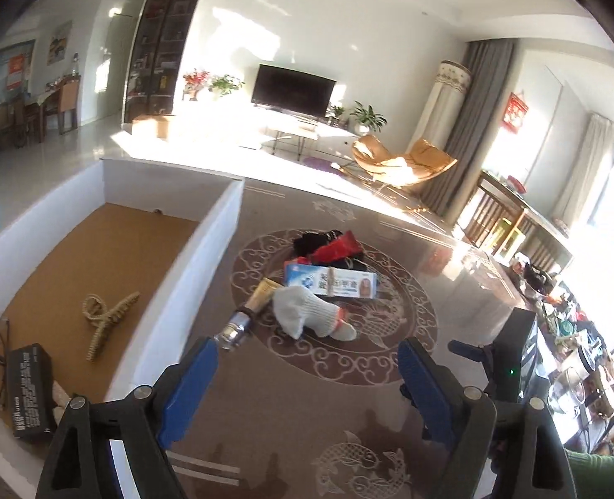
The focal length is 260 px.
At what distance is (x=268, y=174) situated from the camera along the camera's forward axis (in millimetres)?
2161

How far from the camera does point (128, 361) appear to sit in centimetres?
12.6

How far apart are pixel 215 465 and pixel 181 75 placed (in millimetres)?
3359

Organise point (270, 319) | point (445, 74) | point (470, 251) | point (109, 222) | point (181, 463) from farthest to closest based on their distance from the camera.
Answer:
1. point (445, 74)
2. point (470, 251)
3. point (109, 222)
4. point (270, 319)
5. point (181, 463)

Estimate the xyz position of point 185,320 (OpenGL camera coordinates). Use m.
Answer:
(-0.126, -0.071, -0.237)

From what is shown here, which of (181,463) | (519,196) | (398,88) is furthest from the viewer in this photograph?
(398,88)

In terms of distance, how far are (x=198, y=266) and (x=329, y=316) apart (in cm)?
15.6

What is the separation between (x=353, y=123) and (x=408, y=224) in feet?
7.88

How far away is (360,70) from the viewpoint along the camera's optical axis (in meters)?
2.31

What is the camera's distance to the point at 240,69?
229.7 cm

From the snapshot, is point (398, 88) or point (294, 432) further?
point (398, 88)

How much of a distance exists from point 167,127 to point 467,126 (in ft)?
10.49

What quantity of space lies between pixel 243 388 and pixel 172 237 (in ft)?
0.88

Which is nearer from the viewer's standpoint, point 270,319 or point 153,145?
point 270,319

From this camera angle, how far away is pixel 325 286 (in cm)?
34.0

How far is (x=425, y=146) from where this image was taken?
2169 mm

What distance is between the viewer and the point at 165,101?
2.34 meters

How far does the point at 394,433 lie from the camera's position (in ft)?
0.71

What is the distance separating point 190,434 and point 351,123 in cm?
302.4

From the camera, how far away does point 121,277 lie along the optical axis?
0.28m

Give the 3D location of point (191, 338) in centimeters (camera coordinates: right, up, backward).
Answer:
(-12.9, -9.7, -25.0)

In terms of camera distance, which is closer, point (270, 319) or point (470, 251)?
point (270, 319)

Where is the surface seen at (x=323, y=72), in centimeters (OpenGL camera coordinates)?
(18.0, 198.0, -234.6)
